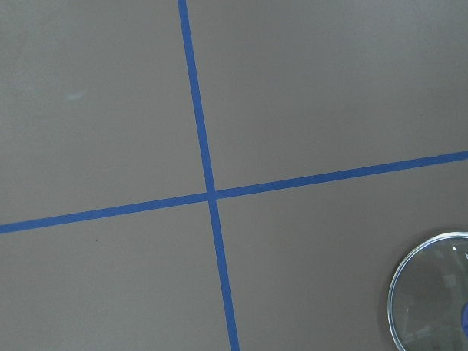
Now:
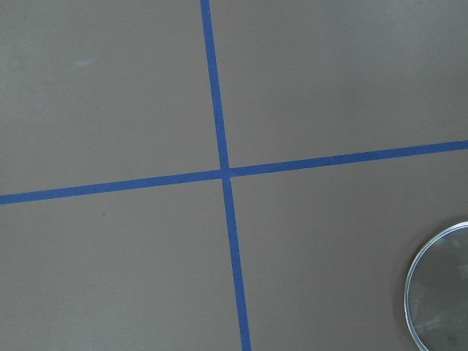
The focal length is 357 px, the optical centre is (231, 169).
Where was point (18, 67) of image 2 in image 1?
[12, 103]
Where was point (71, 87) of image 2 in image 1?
[63, 120]
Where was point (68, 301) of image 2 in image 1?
[66, 324]
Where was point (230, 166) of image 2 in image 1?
[216, 188]
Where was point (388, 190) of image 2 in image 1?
[368, 205]
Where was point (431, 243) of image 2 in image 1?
[412, 255]
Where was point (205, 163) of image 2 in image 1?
[192, 187]
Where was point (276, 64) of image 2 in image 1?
[256, 90]
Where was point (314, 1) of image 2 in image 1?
[290, 29]
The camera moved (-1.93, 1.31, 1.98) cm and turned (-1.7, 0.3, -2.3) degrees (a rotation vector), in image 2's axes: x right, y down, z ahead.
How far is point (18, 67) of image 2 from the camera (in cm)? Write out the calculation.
Match in image 1: (12, 103)
Lens distortion: small
Corrected for the turn = (12, 103) rotated by (1.7, -0.3, 2.3) degrees = (11, 83)
Shift in y = 83 - 67 = 16 px
Pixels from centre = 83 - 169 = -86 px
Depth = (focal length * move down - pixels from centre * move ahead) / shift = (357 * 1.31 - (-86) * 1.98) / 16 = (467.67 - (-170.28)) / 16 = 637.95 / 16 = 39.9 cm
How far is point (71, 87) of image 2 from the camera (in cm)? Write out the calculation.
Match in image 1: (63, 120)
Lens distortion: small
Corrected for the turn = (63, 120) rotated by (1.7, -0.3, 2.3) degrees = (62, 102)
Shift in y = 102 - 87 = 15 px
Pixels from centre = 102 - 169 = -67 px
Depth = (focal length * move down - pixels from centre * move ahead) / shift = (357 * 1.31 - (-67) * 1.98) / 15 = (467.67 - (-132.66)) / 15 = 600.33 / 15 = 40.0 cm
